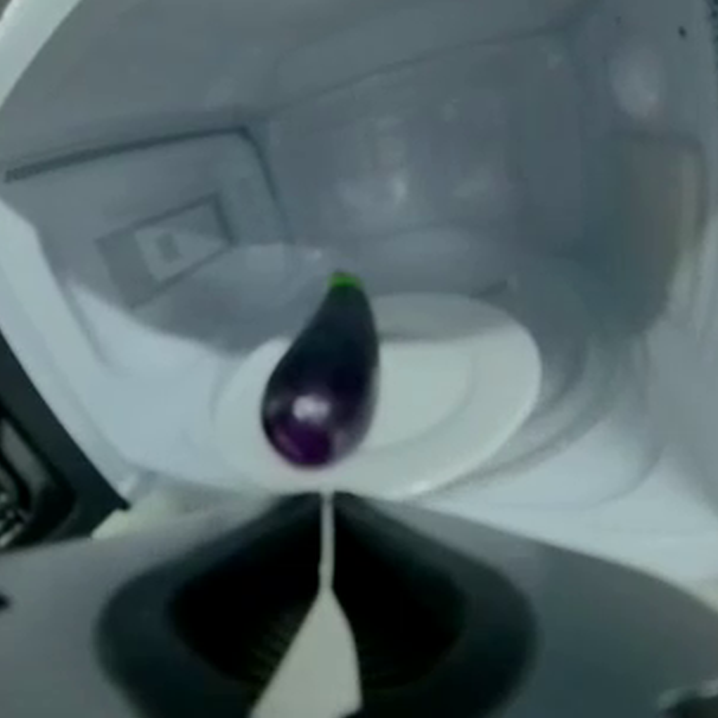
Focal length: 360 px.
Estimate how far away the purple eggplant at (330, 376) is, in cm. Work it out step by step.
True size ≈ 3.8 cm
Opposite edges: (287, 350), (374, 403)
Size in pixels = √((374 - 287)² + (403 - 350)²) = 102 px
Depth = focal length · true size / size in pixels = 360 · 3.8 / 102 = 13.4 cm
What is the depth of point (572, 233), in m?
0.22
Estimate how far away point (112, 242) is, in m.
0.22
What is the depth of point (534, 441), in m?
0.12
